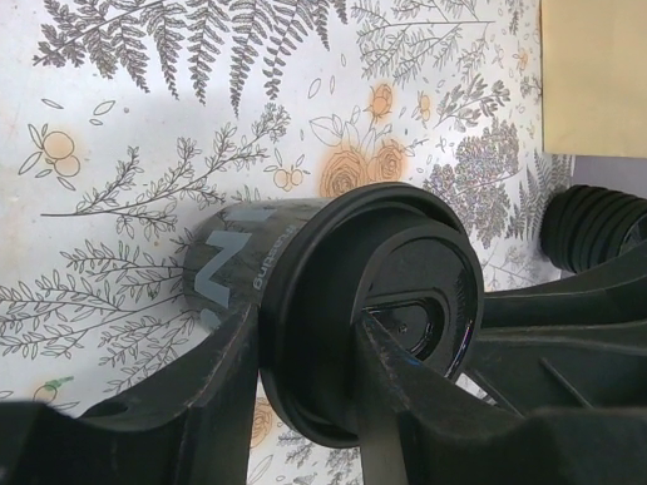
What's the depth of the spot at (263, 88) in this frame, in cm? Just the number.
23
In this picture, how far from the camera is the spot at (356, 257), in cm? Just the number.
14
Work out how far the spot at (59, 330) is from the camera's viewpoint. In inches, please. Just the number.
7
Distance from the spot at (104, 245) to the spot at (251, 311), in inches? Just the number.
3
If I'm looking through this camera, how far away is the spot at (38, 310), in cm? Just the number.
18
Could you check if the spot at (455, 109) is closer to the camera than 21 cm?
No.
